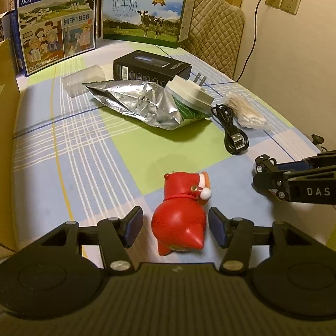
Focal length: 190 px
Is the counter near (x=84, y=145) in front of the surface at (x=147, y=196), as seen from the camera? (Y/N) N
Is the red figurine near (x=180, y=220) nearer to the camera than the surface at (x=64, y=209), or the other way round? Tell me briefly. The red figurine near (x=180, y=220) is nearer.
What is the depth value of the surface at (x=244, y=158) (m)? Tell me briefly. 0.241 m or so.
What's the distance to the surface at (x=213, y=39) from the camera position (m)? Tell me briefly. Depth: 0.701 m.
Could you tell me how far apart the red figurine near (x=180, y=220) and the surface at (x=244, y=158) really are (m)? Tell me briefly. Estimated: 0.154 m.
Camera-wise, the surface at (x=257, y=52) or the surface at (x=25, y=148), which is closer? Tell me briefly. The surface at (x=25, y=148).
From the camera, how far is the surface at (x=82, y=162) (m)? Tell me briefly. That's 0.213 m.
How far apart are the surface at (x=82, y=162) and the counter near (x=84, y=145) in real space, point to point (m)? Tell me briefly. Close to 0.029 m.
